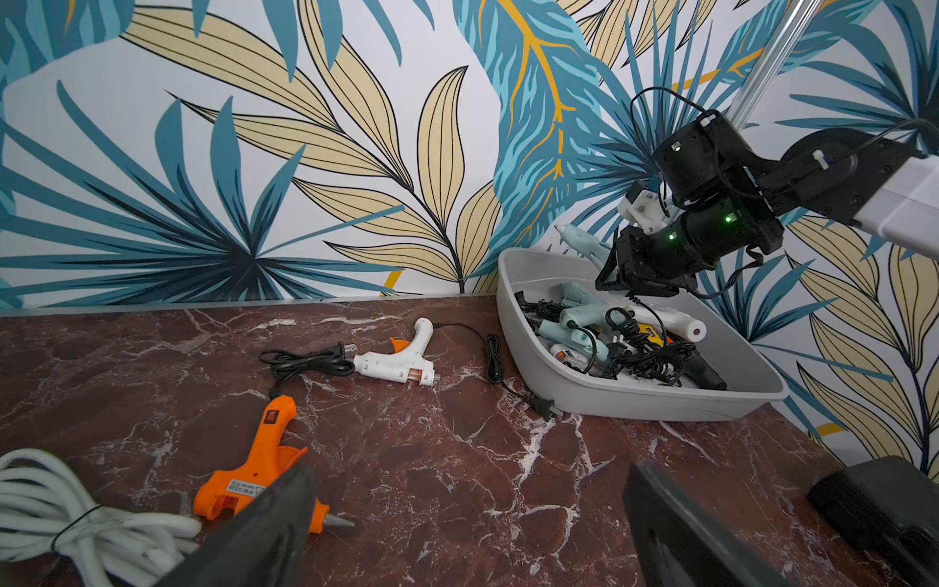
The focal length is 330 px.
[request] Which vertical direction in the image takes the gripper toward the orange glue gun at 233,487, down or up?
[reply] Down.
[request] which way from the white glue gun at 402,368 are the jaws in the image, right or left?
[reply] Right.
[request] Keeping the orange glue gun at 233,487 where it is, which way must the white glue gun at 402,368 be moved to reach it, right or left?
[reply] Left.
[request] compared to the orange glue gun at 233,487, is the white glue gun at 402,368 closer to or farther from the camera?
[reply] Farther.
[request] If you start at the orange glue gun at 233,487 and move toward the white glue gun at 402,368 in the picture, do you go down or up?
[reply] Up.
